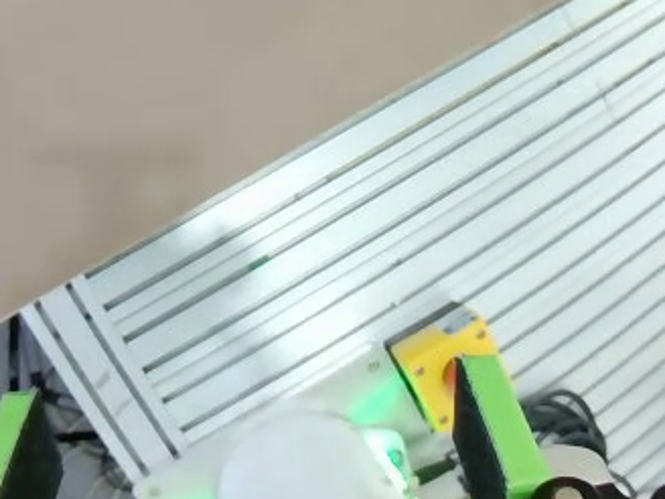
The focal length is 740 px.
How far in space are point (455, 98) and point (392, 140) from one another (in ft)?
0.22

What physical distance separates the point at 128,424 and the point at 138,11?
341mm

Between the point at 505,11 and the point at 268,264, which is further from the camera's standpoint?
the point at 268,264

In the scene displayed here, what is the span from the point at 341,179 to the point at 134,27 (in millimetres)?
235

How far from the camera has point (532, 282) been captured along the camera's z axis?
0.65 m

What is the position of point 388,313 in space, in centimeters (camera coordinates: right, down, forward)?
(4.8, 5.4, 61.9)

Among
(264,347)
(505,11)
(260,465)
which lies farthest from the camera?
(264,347)

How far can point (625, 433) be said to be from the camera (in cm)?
70.6

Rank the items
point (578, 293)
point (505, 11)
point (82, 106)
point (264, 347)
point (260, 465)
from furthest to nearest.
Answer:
1. point (578, 293)
2. point (264, 347)
3. point (260, 465)
4. point (505, 11)
5. point (82, 106)

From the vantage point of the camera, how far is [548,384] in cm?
67.1

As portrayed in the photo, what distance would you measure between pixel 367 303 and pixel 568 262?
19.5cm

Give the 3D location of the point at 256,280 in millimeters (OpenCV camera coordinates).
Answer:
(-61, 26, 588)

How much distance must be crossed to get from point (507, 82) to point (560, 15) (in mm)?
83

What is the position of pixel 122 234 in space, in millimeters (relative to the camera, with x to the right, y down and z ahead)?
(-123, -8, 422)

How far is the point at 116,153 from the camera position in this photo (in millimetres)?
413

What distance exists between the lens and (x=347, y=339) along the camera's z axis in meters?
0.61

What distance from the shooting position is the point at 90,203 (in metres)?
0.41

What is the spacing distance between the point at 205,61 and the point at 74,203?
11.5cm

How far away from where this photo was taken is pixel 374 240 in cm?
60.6

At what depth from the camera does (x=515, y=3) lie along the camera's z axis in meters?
0.46

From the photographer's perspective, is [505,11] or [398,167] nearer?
[505,11]

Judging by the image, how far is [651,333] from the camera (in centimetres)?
69.4

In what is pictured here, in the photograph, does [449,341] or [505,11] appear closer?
[505,11]
